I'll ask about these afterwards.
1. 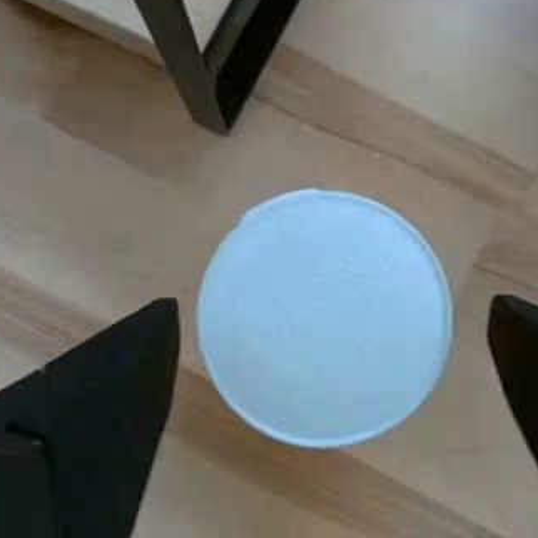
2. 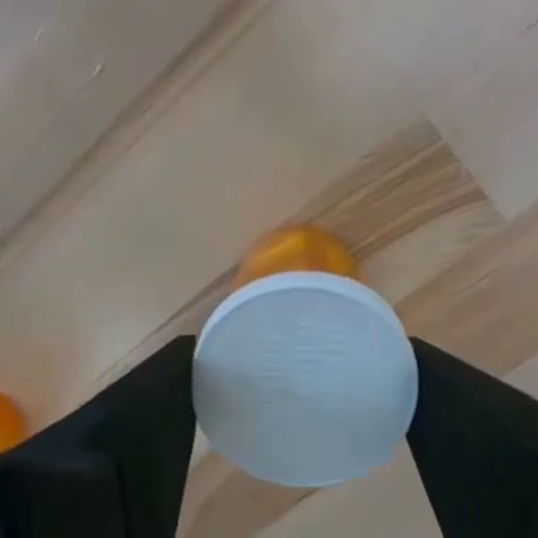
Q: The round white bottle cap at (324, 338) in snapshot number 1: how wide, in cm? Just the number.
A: 4.6
